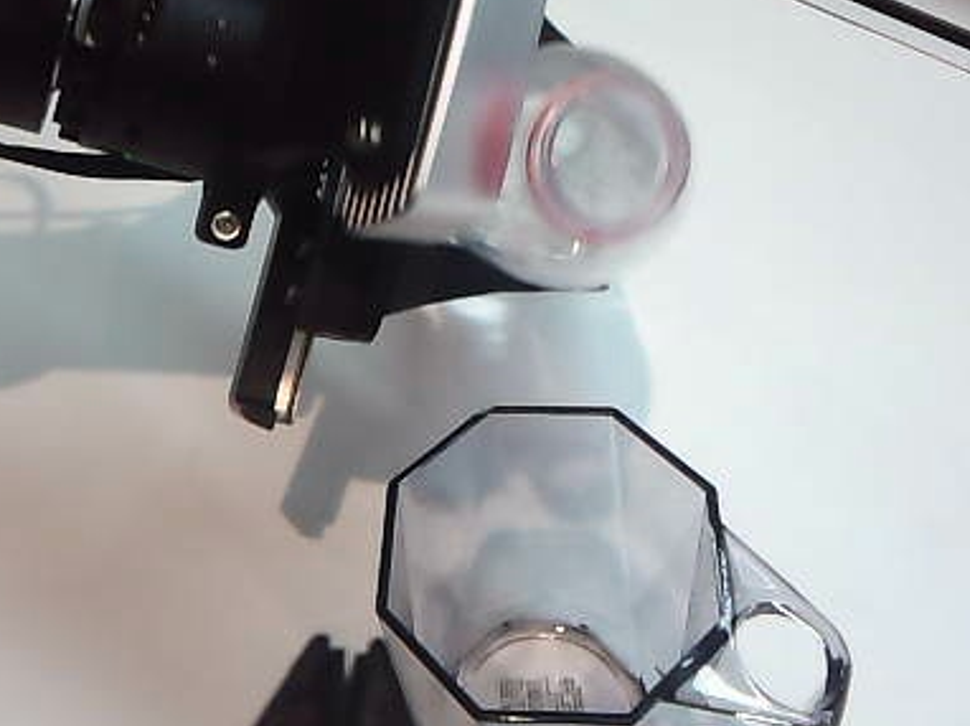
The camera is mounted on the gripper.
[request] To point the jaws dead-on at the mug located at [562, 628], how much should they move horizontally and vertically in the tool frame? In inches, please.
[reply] Right 1.4 inches, then down 7.6 inches
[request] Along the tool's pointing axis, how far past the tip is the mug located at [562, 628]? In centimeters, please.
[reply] Roughly 17.0 centimeters
